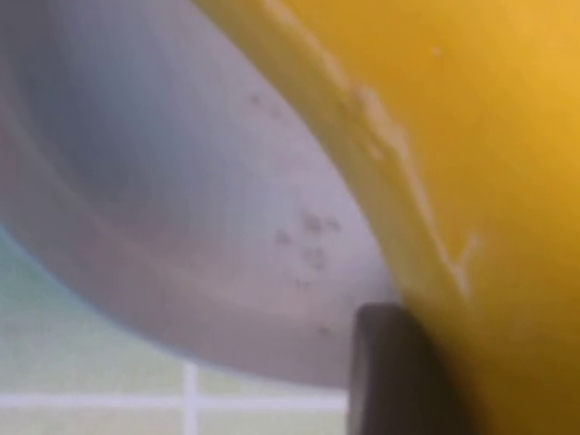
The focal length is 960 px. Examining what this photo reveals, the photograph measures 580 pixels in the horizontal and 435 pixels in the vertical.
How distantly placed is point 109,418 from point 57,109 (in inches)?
2.79

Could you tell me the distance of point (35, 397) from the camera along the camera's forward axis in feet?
0.701

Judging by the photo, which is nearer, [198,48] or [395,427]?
[395,427]

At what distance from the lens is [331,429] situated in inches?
8.68

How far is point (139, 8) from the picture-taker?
0.198 m

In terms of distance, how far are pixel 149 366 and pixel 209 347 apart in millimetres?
16

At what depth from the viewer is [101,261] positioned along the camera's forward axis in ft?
0.674

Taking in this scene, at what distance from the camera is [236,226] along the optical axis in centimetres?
20.8

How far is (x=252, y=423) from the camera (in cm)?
21.9

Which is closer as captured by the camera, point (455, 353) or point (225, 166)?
point (455, 353)

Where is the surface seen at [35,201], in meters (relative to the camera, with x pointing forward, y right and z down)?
(0.202, -0.055, -0.003)

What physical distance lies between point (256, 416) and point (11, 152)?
0.264 ft

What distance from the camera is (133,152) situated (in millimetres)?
204

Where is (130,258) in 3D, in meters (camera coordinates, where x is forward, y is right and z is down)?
(0.207, -0.035, 0.009)

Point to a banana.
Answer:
(522, 124)

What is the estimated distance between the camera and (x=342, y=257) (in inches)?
8.28

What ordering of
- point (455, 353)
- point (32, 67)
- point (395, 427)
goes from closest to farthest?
point (395, 427), point (455, 353), point (32, 67)

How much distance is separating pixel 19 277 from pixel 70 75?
4.7 cm
